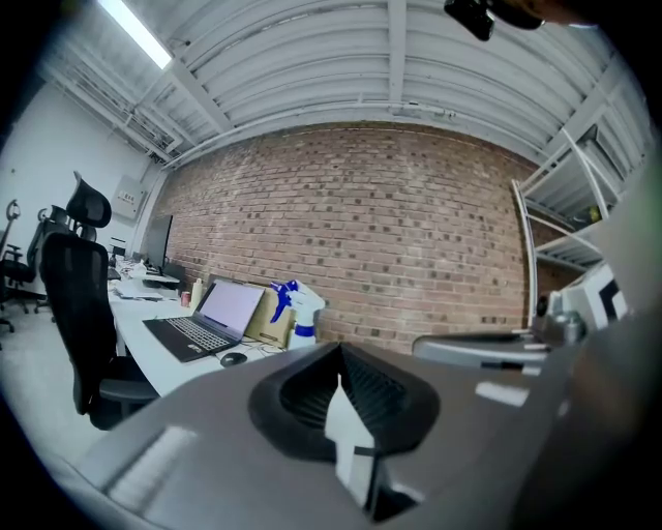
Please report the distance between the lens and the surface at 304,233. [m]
0.940
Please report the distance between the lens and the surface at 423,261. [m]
0.785
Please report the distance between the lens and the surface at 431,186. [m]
0.849
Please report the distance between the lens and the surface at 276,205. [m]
1.022
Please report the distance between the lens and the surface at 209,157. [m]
1.399
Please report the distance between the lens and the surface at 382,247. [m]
0.839
